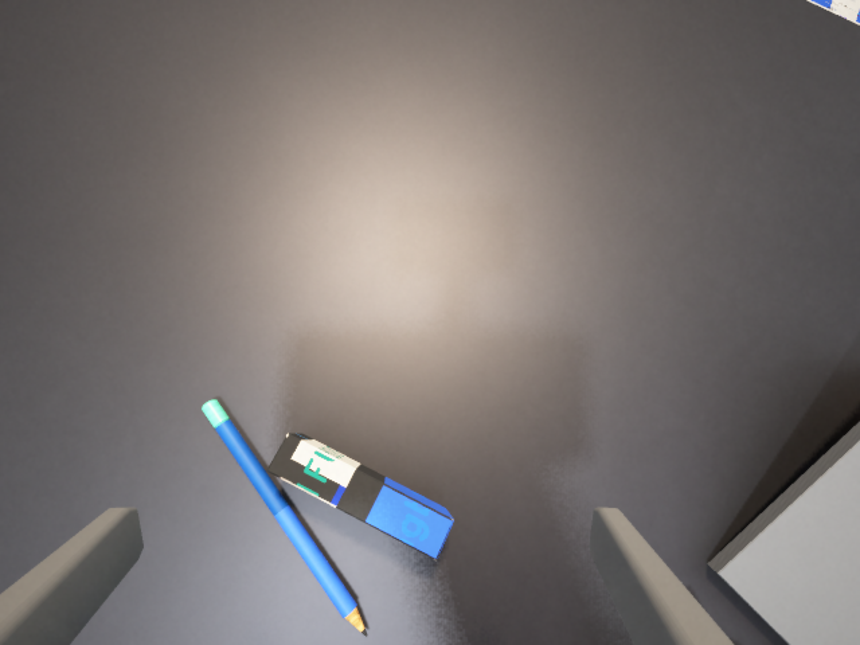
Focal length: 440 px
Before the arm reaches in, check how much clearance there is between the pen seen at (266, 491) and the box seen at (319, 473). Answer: 0.3 inches
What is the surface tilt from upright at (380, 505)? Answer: 90°
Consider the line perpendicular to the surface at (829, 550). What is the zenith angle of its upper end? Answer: 16°
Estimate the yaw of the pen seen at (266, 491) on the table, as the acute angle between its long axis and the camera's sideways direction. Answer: 52°
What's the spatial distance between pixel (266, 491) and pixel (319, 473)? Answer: 1.5 inches
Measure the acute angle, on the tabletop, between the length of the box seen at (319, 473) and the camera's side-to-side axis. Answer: 26°
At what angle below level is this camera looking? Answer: 75°
